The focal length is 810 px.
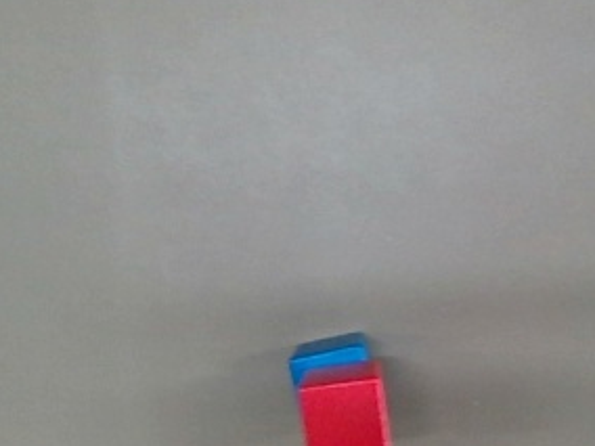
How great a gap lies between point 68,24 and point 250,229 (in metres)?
0.192

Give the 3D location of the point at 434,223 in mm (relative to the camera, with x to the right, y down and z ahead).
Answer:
(96, 0, 564)

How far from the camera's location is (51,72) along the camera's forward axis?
585 millimetres

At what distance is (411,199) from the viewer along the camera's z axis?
564 millimetres

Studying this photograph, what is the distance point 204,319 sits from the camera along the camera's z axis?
58.3cm

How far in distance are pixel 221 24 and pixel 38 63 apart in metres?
0.132

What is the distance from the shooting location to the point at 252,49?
0.570m

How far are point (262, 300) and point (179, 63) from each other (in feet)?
0.577

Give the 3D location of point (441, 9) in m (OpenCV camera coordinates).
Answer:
(0.099, -0.147, 0.556)

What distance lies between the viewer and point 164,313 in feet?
1.921

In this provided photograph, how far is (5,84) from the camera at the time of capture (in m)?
0.588

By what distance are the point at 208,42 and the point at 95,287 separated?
0.191m

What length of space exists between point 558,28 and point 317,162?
0.623ft

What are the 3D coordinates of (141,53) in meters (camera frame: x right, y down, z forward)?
(-0.108, -0.118, 0.578)

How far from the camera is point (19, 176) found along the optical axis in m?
0.591

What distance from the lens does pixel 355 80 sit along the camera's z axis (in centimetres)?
56.4

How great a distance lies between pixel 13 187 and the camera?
0.592 m

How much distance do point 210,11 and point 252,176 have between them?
0.388ft
